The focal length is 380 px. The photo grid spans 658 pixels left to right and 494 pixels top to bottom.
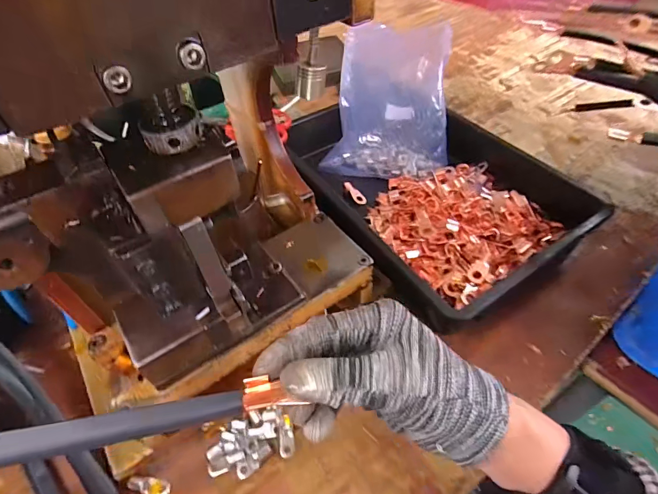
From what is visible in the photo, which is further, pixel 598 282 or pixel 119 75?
pixel 598 282

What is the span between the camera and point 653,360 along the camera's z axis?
0.40 metres

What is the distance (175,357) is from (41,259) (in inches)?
4.13

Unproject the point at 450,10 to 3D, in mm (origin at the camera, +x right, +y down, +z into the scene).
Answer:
(290, -564, 914)

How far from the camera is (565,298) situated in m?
0.41

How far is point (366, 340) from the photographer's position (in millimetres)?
216

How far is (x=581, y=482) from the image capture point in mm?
201

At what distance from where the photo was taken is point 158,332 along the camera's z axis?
0.875 ft

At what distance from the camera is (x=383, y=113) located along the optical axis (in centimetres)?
56.0

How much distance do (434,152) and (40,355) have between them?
52.4cm

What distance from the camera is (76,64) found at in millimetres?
143

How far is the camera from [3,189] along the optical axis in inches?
7.41

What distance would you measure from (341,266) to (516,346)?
196 millimetres

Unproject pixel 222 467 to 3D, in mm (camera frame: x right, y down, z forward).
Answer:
(-89, 185, 320)

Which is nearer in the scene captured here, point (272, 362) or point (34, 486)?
point (272, 362)

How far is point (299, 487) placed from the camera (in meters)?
0.31

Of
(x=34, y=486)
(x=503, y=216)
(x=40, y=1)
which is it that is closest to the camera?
(x=40, y=1)

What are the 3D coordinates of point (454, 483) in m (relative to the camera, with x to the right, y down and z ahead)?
(0.100, 0.188, 0.305)

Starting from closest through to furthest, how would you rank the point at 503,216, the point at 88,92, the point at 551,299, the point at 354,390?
the point at 88,92 < the point at 354,390 < the point at 551,299 < the point at 503,216

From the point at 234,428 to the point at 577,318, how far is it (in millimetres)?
355

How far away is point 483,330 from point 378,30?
1.355ft

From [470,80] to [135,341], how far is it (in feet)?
2.30
